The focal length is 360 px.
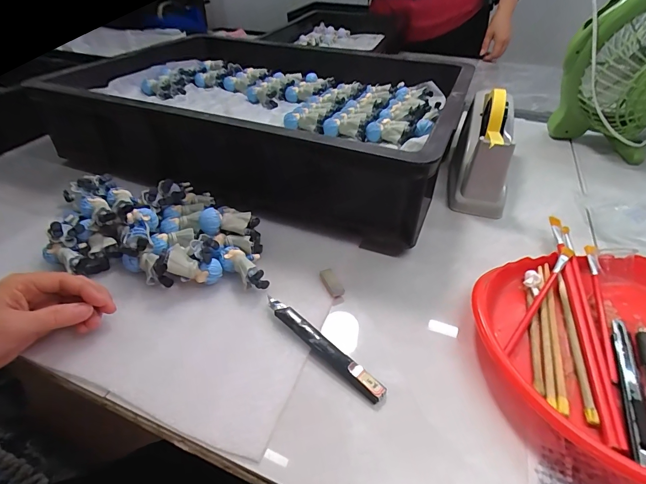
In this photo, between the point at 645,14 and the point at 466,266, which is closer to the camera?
the point at 466,266

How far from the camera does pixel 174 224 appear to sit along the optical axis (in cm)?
43.1

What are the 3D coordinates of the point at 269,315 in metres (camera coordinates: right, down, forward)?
(-0.052, 0.071, 0.351)

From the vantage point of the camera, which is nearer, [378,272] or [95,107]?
[378,272]

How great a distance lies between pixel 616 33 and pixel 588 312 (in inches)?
19.24

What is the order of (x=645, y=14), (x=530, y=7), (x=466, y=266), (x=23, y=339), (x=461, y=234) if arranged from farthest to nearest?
(x=530, y=7), (x=645, y=14), (x=461, y=234), (x=466, y=266), (x=23, y=339)

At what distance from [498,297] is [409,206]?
5.05 inches

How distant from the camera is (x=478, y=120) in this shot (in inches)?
20.93

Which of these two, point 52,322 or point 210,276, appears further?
point 210,276

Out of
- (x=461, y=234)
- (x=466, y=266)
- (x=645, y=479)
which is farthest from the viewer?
(x=461, y=234)

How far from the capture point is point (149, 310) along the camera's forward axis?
363mm

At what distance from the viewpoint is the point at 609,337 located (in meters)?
0.330

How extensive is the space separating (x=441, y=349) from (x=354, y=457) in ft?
0.409

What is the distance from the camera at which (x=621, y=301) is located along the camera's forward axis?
0.370 m

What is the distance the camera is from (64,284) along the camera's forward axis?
0.318 metres

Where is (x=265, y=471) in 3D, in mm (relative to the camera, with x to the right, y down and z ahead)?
(-40, 161, 255)

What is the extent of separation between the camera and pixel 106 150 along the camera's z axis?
550 millimetres

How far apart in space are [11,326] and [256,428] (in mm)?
207

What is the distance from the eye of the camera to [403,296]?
1.244 feet

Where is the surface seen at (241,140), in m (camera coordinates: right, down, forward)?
(-0.094, -0.117, 0.420)

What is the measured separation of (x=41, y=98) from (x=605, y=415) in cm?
73.5

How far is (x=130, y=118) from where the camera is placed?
0.479m

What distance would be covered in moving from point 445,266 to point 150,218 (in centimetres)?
33.5
